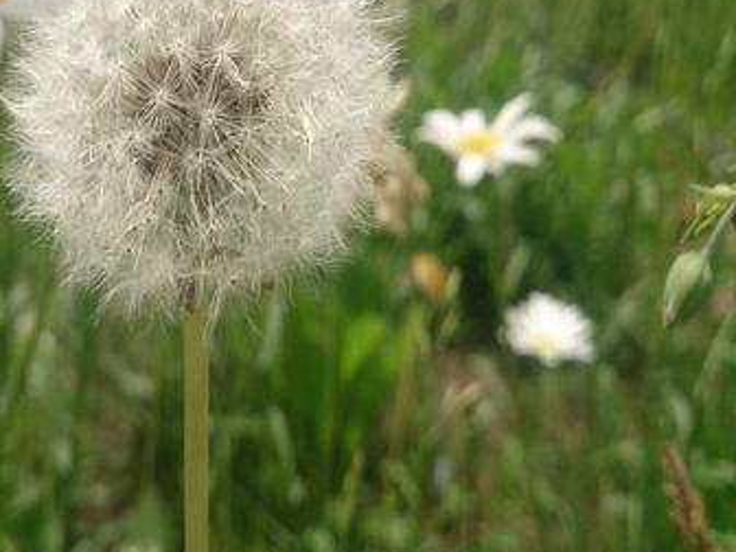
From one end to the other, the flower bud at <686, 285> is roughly 1.1 centimeters.
